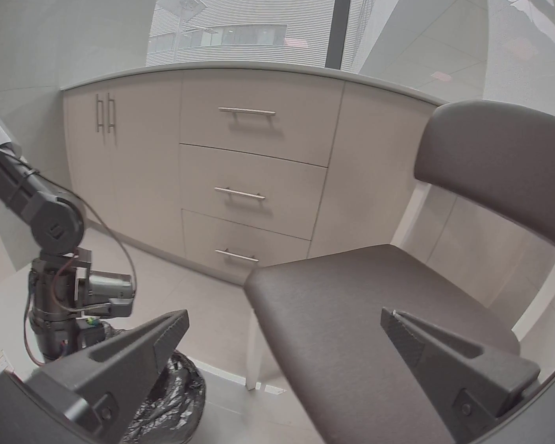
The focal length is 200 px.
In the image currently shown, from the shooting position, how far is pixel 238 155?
1.778 ft

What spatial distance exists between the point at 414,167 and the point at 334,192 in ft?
0.685

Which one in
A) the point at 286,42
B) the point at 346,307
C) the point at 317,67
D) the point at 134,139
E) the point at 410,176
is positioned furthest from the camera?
the point at 286,42

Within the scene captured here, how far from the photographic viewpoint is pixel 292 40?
75.7 centimetres

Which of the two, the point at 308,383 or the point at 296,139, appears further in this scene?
the point at 296,139

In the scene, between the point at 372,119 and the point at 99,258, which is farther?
the point at 99,258

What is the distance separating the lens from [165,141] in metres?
0.572

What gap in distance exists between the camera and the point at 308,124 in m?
0.467

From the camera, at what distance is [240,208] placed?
616 millimetres

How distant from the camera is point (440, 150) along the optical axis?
0.329m

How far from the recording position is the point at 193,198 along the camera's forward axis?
25.23 inches

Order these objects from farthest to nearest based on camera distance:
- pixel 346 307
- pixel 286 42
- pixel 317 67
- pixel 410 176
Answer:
pixel 286 42 → pixel 410 176 → pixel 317 67 → pixel 346 307

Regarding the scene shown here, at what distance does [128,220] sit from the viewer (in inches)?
30.39

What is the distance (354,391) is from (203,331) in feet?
2.024

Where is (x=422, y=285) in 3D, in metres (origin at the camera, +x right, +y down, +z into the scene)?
(0.252, 0.113, 0.303)

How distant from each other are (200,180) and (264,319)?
49.7 cm

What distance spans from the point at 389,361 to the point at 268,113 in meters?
0.511

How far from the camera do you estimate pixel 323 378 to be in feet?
0.530

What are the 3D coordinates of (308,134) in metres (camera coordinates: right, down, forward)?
(0.078, -0.217, 0.477)

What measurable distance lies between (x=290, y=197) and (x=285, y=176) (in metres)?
0.060

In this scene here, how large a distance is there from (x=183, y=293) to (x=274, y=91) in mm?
772

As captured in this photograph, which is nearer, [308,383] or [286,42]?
[308,383]

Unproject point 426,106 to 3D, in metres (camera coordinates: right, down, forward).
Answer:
(0.359, -0.273, 0.377)
